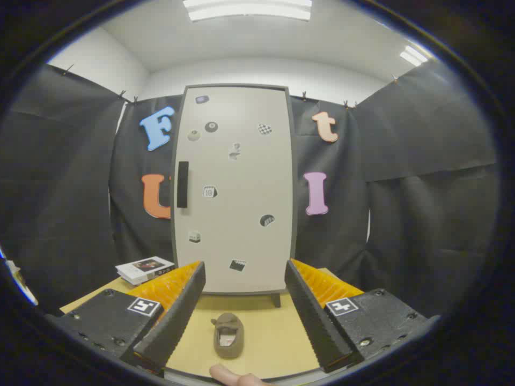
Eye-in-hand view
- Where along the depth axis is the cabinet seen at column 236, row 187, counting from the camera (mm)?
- around 406mm
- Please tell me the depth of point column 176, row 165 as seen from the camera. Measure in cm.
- around 39.3cm
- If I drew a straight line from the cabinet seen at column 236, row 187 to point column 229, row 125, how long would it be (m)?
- around 0.188m
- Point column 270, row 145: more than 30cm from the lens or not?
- yes
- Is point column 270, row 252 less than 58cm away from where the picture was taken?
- yes
